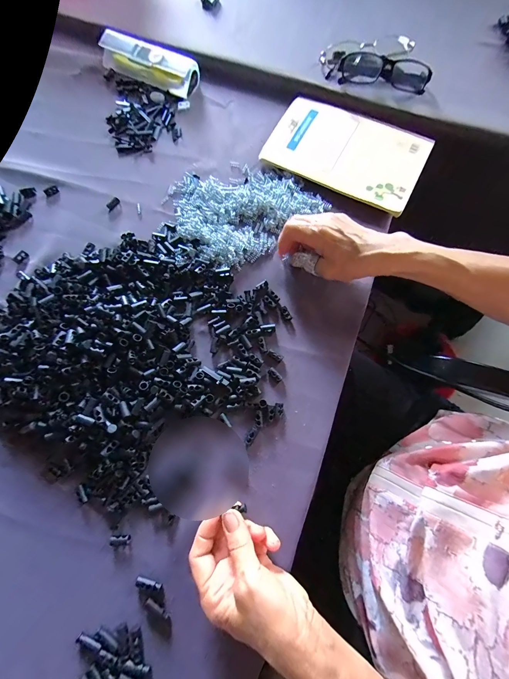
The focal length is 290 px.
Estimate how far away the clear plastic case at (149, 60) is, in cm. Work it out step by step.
Edge pixels: (98, 43), (199, 83)
True size ~ 16.7 cm
Size in pixels = sqrt((199 - 98)**2 + (83 - 43)**2) = 109 px
Distance from the camera = focal length * true size / size in pixels = 290 * 16.7 / 109 = 44.4 cm
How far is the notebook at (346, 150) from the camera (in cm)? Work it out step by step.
Edge pixels: (278, 122), (418, 180)
True size ~ 20.7 cm
Size in pixels = sqrt((418 - 278)**2 + (180 - 122)**2) = 152 px
Distance from the camera = focal length * true size / size in pixels = 290 * 20.7 / 152 = 39.5 cm
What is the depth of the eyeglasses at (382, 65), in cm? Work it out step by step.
Edge pixels: (319, 57), (432, 72)
True size ~ 16.7 cm
Size in pixels = sqrt((432 - 319)**2 + (72 - 57)**2) = 114 px
Distance from the camera = focal length * true size / size in pixels = 290 * 16.7 / 114 = 42.5 cm
